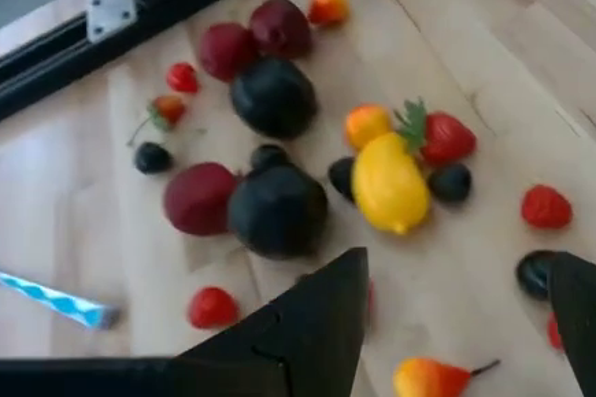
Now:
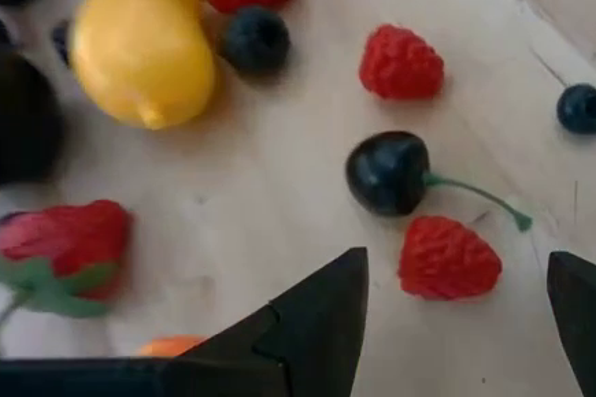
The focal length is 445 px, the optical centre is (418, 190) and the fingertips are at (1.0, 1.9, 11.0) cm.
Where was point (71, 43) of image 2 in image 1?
[353, 180]
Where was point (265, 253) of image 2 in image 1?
[457, 315]
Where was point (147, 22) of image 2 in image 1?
[398, 172]
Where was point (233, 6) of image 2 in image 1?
[441, 160]
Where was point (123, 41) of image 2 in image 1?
[387, 183]
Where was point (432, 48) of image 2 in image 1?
[566, 199]
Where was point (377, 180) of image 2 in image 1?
[537, 279]
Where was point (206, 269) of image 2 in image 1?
[420, 320]
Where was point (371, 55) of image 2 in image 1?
[531, 203]
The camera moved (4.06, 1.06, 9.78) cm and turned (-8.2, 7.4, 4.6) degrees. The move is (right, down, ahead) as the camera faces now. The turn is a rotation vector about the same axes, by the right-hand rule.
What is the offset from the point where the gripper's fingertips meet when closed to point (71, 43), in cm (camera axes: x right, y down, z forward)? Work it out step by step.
Match in image 1: (353, 180)
Lens distortion: small
With the camera's turn undone = (353, 180) rotated by (8.2, -7.4, -4.6) degrees = (288, 122)
Disparity in x = 288 − 71 = 217 px
Pixels from centre = 288 − 418 = -130 px
Depth = (focal length × move right − pixels from centre × move ahead) / disparity = (445 × 4.06 − (-130) × 9.78) / 217 = (1806.7 − (-1271.4)) / 217 = 3078.1 / 217 = 14.2 cm
Right of the camera ≈ -11.2 cm
Down from the camera ≈ -4.8 cm
Offset = (right, down, depth) − fingertips = (-11.2, -4.8, 14.2) − (1.0, 1.9, 11.0) = (-12.2, -6.7, 3.2) cm
Between the fingers? no
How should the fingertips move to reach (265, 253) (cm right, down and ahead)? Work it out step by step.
Match in image 1: (457, 315)
Lens distortion: small
With the camera's turn undone = (457, 315) rotated by (8.2, -7.4, -4.6) degrees = (406, 247)
Disparity in x = 406 − 265 = 141 px
Pixels from centre = 406 − 418 = -12 px
Depth = (focal length × move right − pixels from centre × move ahead) / disparity = (445 × 4.06 − (-12) × 9.78) / 141 = (1806.7 − (-117.36)) / 141 = 1924.06 / 141 = 13.6 cm
Right of the camera = (x − centre x) × depth / focal length = (265 − 418) × 13.6 / 445 = -4.7 cm
Down from the camera = (y − centre y) × depth / focal length = (253 − 190) × 13.6 / 445 = 1.9 cm
Offset = (right, down, depth) − fingertips = (-4.7, 1.9, 13.6) − (1.0, 1.9, 11.0) = (-5.7, 0.0, 2.6) cm
Between the fingers? no
